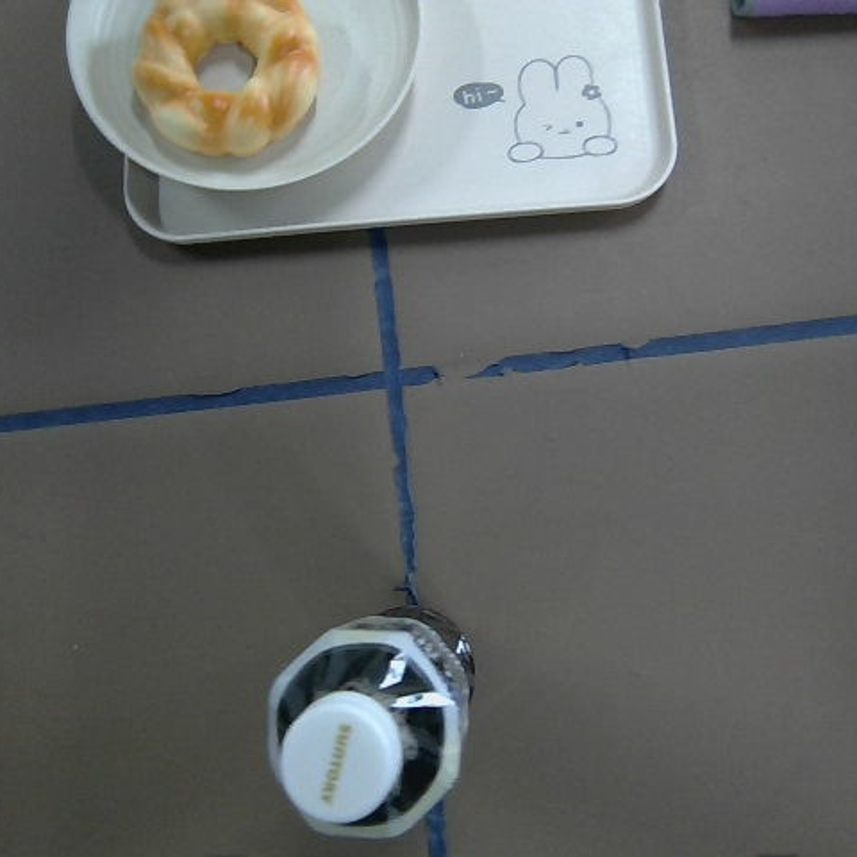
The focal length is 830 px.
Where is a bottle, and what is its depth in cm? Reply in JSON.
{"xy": [368, 713], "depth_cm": 21.8}
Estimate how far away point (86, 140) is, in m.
0.491
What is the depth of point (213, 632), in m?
0.434
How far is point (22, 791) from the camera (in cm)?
42.7
